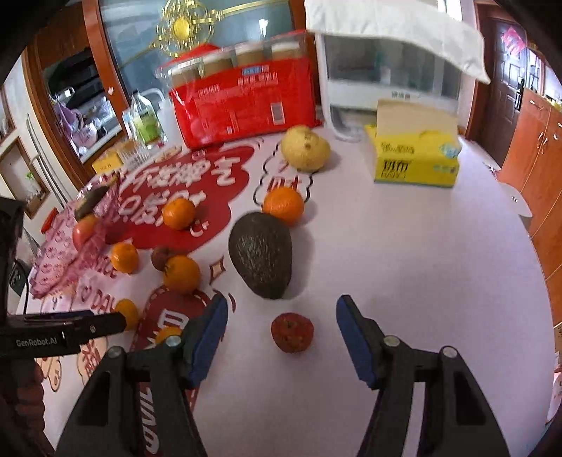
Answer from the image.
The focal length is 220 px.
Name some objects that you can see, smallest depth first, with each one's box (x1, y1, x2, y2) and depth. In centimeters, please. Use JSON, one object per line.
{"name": "brown round fruit", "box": [271, 313, 314, 353], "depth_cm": 14.3}
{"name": "orange fruit", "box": [155, 327, 182, 345], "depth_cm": 15.2}
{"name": "dark green avocado", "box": [228, 212, 292, 300], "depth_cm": 16.7}
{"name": "orange fruit", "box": [163, 255, 201, 294], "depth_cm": 18.4}
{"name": "brown round fruit", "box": [151, 246, 174, 271], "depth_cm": 20.9}
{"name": "orange fruit", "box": [110, 242, 139, 274], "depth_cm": 21.0}
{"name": "orange fruit", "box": [262, 186, 305, 226], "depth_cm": 21.3}
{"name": "yellow cardboard box", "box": [365, 125, 460, 187], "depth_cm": 21.4}
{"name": "orange fruit", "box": [162, 197, 196, 230], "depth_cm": 24.1}
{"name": "yellow pear", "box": [281, 125, 331, 172], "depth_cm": 25.5}
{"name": "red plastic package", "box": [157, 31, 316, 149], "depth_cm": 31.9}
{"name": "clear plastic bottle", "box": [130, 91, 166, 149], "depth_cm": 47.2}

